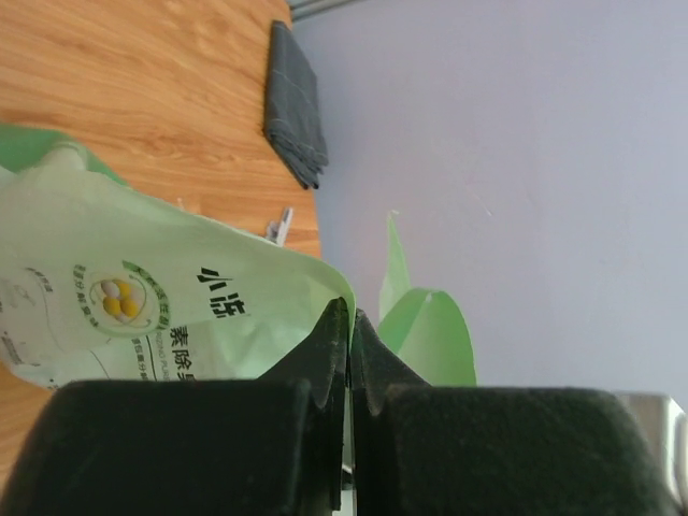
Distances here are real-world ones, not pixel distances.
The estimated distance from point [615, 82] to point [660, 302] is three hundred eighty-one millimetres.
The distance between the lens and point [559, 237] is seven hundred forty-nine millimetres.
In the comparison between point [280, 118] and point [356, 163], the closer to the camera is point [280, 118].
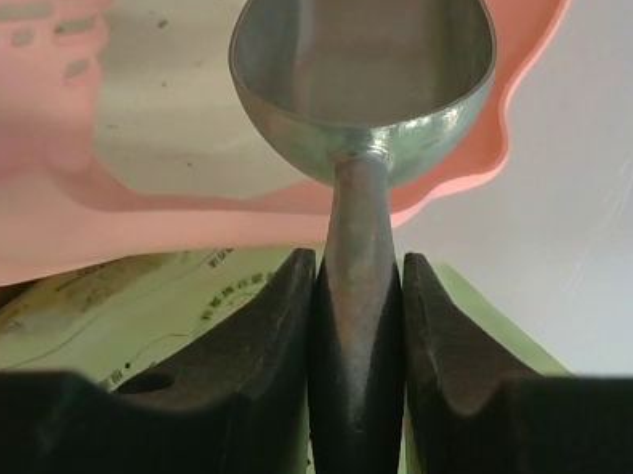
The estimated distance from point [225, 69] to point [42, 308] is one hundred fifty-eight millimetres.
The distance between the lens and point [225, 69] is three hundred fifty-four millimetres.
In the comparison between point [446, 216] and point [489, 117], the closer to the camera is point [489, 117].
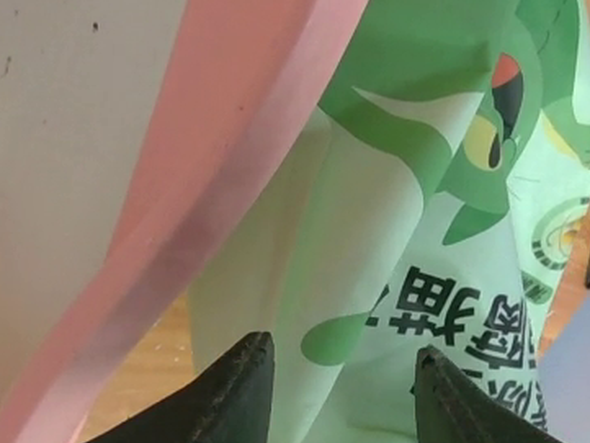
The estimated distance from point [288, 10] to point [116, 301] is sixty millimetres.
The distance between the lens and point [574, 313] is seven hundred seventy millimetres.
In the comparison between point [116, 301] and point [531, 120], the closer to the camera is point [116, 301].
